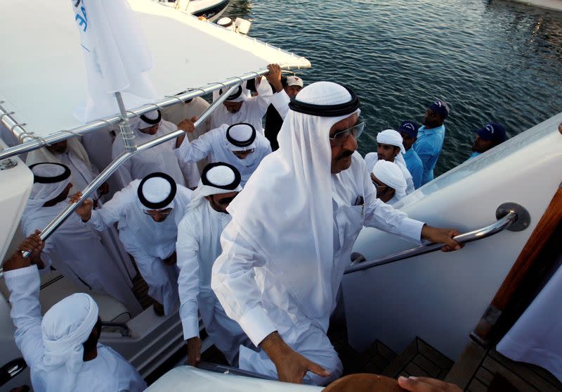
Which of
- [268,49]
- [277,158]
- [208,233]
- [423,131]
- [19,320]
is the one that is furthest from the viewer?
[423,131]

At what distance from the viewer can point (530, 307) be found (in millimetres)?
1644

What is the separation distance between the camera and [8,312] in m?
2.20

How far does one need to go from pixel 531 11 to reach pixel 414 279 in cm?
2453

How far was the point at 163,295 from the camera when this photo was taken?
311 cm

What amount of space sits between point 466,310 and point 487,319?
0.43 feet

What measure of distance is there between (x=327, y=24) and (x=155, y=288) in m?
15.8

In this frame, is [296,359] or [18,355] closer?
[296,359]

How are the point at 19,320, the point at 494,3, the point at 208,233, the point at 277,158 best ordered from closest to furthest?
the point at 277,158 < the point at 19,320 < the point at 208,233 < the point at 494,3

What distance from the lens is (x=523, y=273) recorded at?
65.4 inches

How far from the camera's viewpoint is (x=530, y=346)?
1.74 meters

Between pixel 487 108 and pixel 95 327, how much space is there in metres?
12.0

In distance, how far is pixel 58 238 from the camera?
2.95 meters

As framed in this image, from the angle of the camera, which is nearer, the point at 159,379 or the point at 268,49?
the point at 159,379

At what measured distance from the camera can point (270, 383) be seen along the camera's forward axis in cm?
115

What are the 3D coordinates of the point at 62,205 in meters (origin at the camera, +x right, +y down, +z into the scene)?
(-1.86, 0.08, 2.94)

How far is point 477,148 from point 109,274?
4.43 meters

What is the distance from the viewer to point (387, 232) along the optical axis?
236 cm

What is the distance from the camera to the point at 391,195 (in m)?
3.28

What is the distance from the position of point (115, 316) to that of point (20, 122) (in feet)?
5.38

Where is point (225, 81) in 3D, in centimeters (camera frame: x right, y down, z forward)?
(-46, -95, 287)

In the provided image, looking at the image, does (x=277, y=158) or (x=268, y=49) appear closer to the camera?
(x=277, y=158)

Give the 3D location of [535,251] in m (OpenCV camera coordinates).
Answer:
(1.16, 0.25, 1.58)
